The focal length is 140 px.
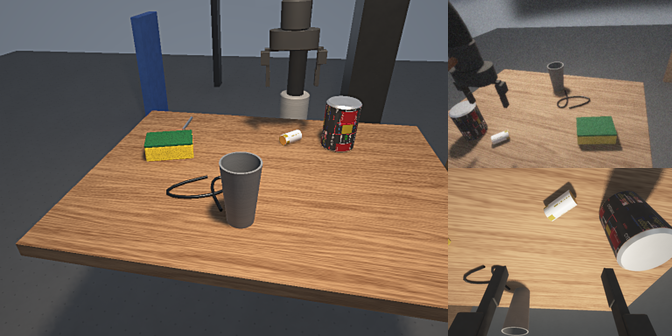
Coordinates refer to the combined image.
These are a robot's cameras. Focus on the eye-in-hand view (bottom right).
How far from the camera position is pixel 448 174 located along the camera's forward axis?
0.669 feet

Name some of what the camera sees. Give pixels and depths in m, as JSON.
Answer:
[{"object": "can", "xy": [635, 232], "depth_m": 0.160}, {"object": "cup", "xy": [518, 313], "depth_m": 0.359}, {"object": "battery", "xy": [560, 205], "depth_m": 0.216}]

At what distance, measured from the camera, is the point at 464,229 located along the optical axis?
27.1 centimetres

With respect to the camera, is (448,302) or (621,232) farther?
(448,302)

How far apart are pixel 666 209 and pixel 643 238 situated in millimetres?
152

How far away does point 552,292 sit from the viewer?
17.65 inches

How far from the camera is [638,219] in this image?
0.168m

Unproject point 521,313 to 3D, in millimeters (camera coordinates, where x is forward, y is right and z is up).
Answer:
(363, -100, -158)

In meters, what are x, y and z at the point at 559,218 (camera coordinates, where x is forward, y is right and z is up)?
(0.260, -0.002, 0.062)

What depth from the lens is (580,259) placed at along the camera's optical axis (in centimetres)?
34.2

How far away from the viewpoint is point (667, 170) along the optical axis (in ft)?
0.684

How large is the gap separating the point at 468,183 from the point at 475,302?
41.1cm

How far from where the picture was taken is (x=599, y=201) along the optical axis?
9.39 inches

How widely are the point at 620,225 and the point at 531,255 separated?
207 millimetres

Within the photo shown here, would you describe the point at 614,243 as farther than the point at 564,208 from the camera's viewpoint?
No

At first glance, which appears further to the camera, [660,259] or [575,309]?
[575,309]

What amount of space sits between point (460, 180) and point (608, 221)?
0.229 meters

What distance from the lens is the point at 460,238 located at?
0.939 feet
